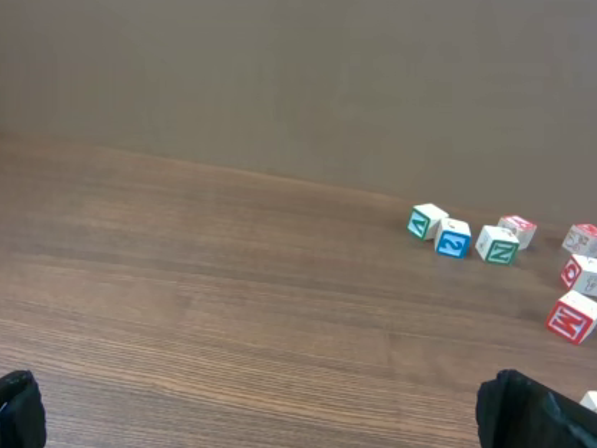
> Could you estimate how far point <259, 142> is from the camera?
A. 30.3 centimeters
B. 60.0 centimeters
B. 60.0 centimeters
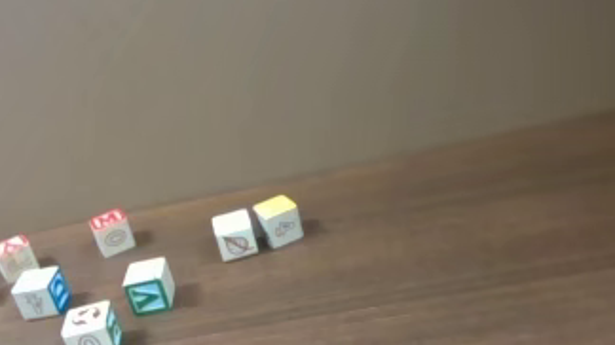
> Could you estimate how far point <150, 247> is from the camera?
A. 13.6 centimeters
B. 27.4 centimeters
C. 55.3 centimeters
C. 55.3 centimeters
